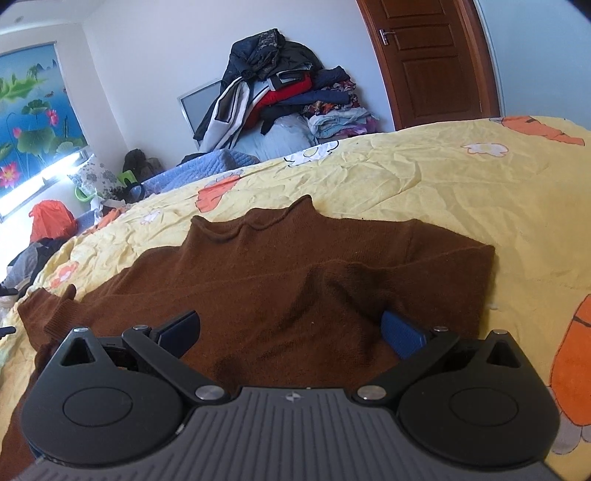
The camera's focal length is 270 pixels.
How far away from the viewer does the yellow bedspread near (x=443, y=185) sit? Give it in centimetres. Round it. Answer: 24 cm
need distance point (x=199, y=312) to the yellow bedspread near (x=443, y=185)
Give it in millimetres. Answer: 249 mm
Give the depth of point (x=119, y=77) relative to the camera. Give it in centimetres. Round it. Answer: 205 cm
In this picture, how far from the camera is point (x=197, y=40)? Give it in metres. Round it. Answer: 1.79 m
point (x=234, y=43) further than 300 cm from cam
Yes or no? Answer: no
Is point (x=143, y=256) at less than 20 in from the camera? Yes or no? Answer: yes
